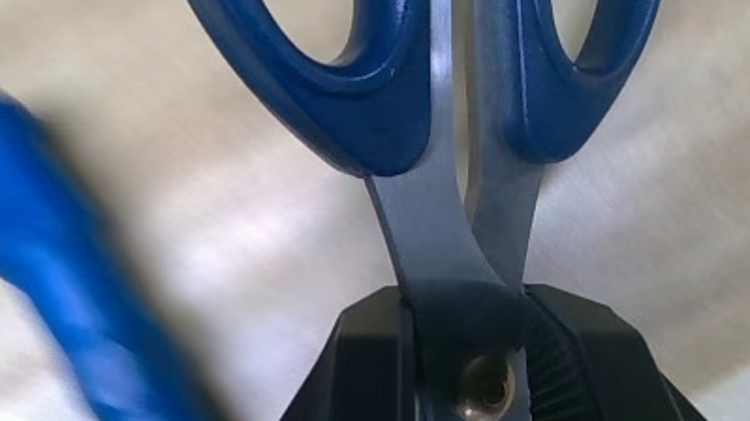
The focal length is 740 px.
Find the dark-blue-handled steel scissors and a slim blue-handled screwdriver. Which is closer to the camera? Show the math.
Dark-blue-handled steel scissors: at (455, 109), depth ~ 9.6 cm
Slim blue-handled screwdriver: at (89, 314), depth ~ 12.9 cm
Comparison: 9.6 < 12.9
Closer to the camera: dark-blue-handled steel scissors
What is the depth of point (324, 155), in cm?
8.5
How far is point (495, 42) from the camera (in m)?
0.09
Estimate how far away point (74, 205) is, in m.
0.13
